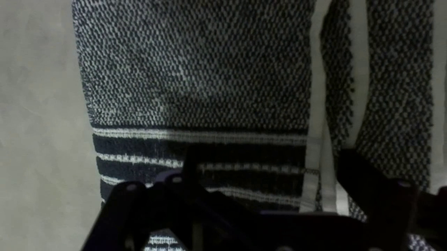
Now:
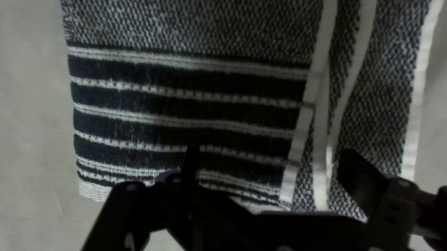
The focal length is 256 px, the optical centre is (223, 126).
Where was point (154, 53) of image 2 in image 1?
[159, 129]
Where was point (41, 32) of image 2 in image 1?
[81, 111]
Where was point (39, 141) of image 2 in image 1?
[83, 202]
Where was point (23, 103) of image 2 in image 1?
[70, 170]
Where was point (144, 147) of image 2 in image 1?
hidden
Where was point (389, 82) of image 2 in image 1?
[404, 142]
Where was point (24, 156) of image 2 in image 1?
[72, 216]
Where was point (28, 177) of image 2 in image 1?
[75, 235]
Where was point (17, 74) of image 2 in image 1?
[65, 146]
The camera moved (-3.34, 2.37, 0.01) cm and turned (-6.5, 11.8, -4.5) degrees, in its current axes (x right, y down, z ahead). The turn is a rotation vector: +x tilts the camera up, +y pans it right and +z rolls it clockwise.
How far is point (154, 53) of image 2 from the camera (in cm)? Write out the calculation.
Match in image 1: (159, 129)
Lens distortion: small
With the camera's turn undone = (159, 129) rotated by (6.5, -11.8, 4.5) degrees = (100, 91)
Parallax in x = 100 - 154 = -54 px
Pixels from centre = 100 - 223 = -123 px
Depth = (focal length · move right - pixels from centre · move ahead) / parallax = (256 · (-3.34) - (-123) · 0.01) / (-54) = (-855.04 - (-1.23)) / (-54) = -853.81 / (-54) = 15.8 cm
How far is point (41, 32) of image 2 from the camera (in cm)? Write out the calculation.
Match in image 1: (81, 111)
Lens distortion: small
With the camera's turn undone = (81, 111) rotated by (6.5, -11.8, 4.5) degrees = (2, 61)
Parallax in x = 2 - 41 = -39 px
Pixels from centre = 2 - 223 = -221 px
Depth = (focal length · move right - pixels from centre · move ahead) / parallax = (256 · (-3.34) - (-221) · 0.01) / (-39) = (-855.04 - (-2.21)) / (-39) = -852.83 / (-39) = 21.9 cm
